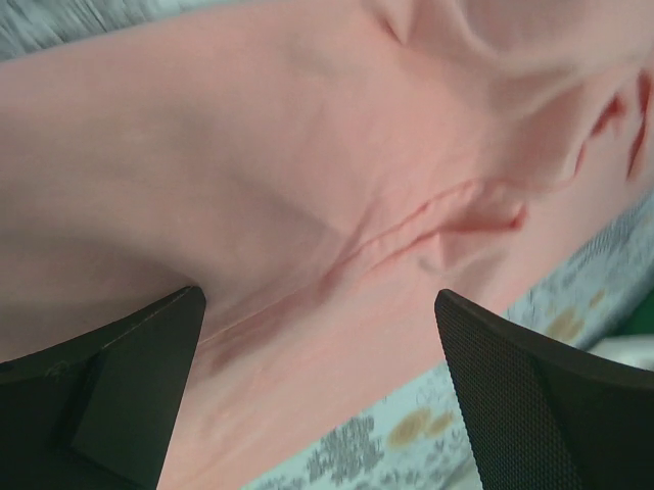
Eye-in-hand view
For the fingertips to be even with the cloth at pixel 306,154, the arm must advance 3.7 centimeters.
